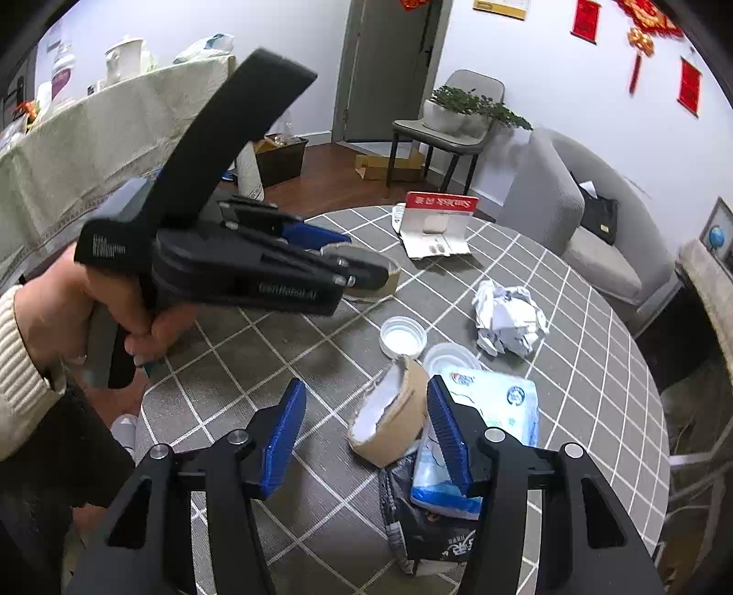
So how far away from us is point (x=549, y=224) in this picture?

Approximately 686 mm.

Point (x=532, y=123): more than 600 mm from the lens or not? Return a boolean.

true

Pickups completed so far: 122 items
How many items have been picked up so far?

122 items

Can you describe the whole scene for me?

A round table with a grey checked covering has small items scattered on it, including a crumpled piece of paper, a blue and white packet and a curved brown piece. A person's hand on the left holds a black gripper over the table, and another black gripper with blue pads shows at the bottom. Behind are a grey armchair, a chair with a potted plant on it, and red decorations on a white wall.

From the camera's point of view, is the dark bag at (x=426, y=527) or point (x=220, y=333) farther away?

Probably point (x=220, y=333).

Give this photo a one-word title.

Grippers

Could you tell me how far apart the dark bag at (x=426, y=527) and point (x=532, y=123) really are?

~1682 mm

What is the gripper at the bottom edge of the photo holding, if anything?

Its jaws are open and it doesn't appear to be holding anything.

